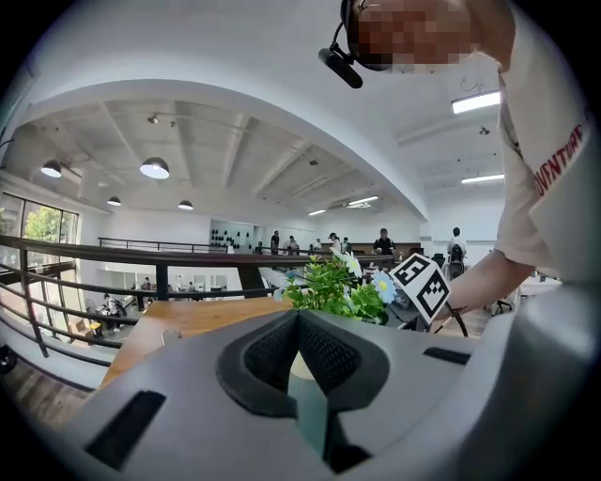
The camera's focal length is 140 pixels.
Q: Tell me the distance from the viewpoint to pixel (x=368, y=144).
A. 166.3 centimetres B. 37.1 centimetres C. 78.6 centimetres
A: A
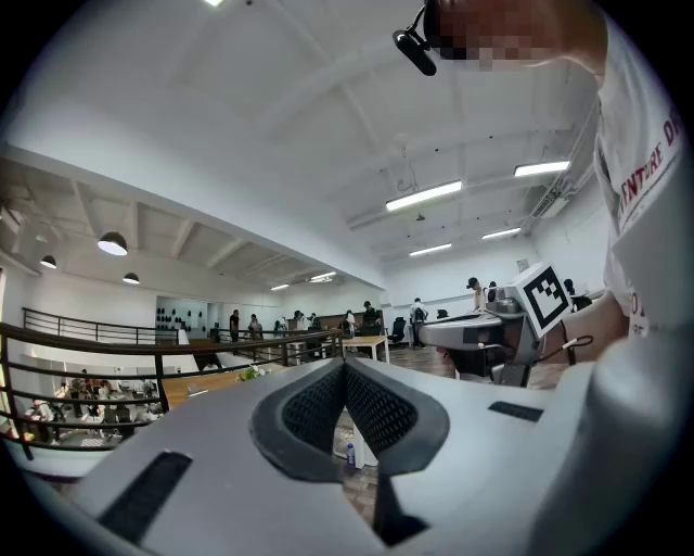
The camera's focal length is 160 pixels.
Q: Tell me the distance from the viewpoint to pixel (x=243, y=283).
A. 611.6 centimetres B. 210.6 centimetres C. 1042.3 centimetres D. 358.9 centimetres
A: A
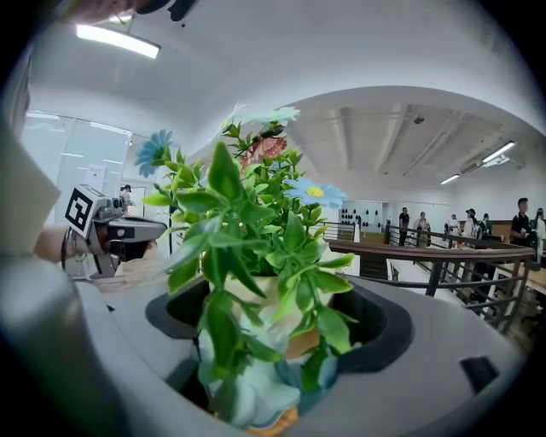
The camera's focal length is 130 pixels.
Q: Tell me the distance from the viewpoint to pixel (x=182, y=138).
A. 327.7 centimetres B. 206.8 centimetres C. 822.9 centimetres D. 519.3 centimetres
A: B
